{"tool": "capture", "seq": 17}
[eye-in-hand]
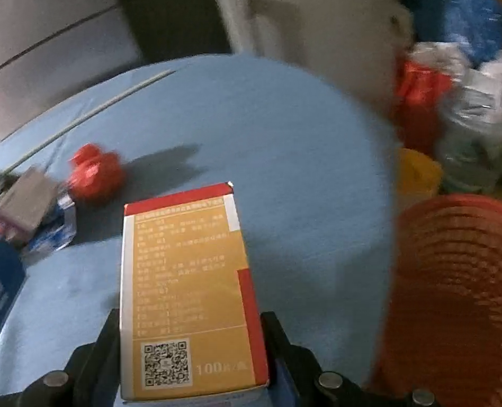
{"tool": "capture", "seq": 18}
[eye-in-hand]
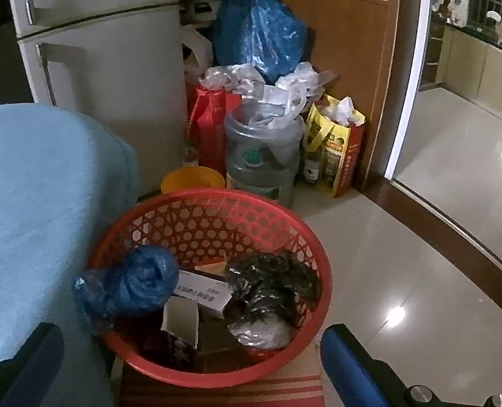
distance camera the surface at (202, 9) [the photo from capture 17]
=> Approximately 127.2cm
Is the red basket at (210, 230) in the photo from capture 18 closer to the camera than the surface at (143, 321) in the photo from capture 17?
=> No
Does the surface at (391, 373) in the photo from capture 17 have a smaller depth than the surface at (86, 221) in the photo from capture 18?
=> Yes
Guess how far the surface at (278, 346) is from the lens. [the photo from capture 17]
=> Approximately 9.3cm
